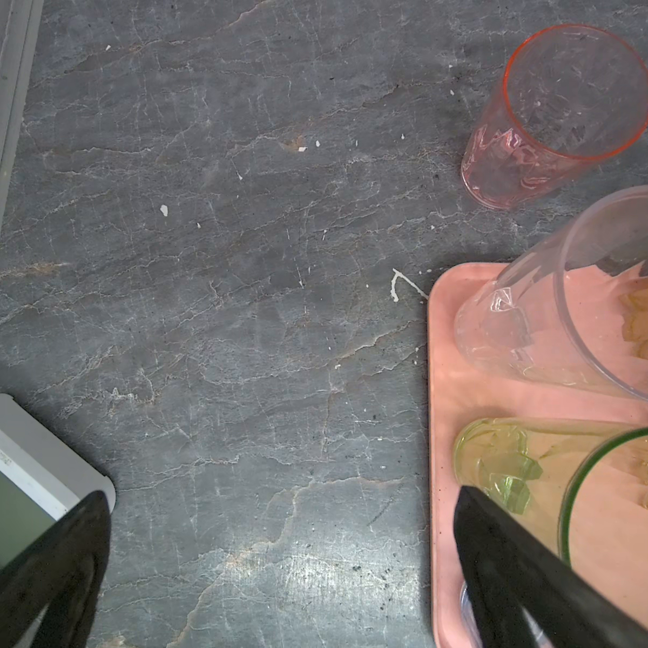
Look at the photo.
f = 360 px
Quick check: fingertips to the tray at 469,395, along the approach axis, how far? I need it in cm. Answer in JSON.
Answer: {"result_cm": 15.2}
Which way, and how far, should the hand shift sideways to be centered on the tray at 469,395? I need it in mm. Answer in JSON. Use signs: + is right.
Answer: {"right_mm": 141}
